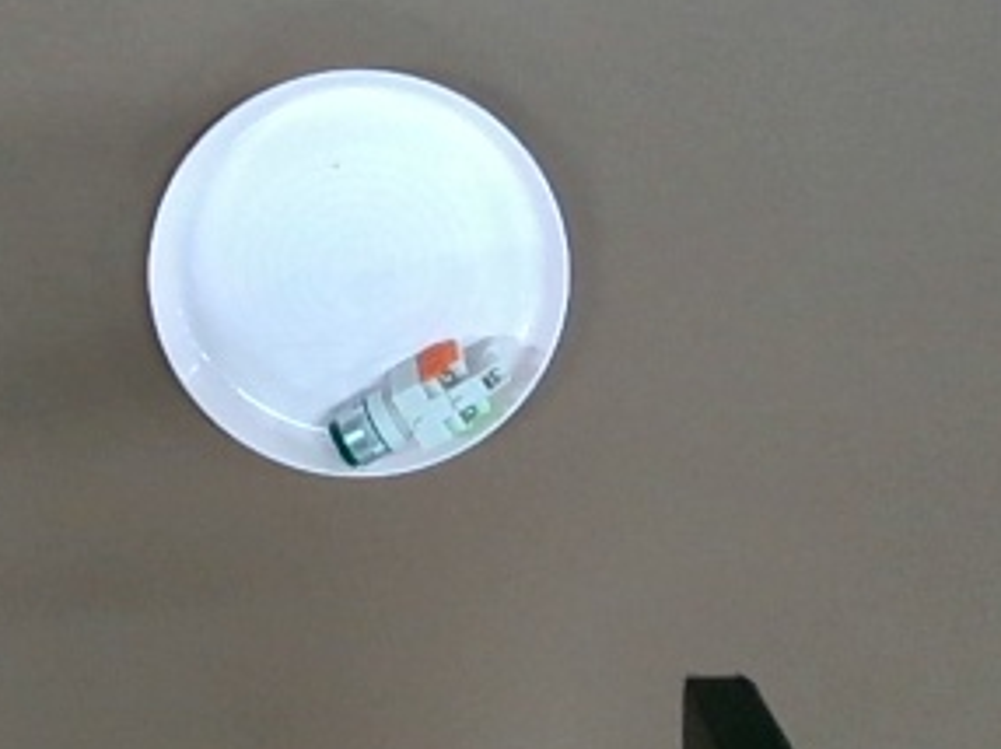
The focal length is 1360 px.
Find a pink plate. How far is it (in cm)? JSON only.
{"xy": [362, 271], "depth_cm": 61.0}
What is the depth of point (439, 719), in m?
0.66
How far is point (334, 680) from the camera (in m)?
0.66
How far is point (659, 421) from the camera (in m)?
0.63
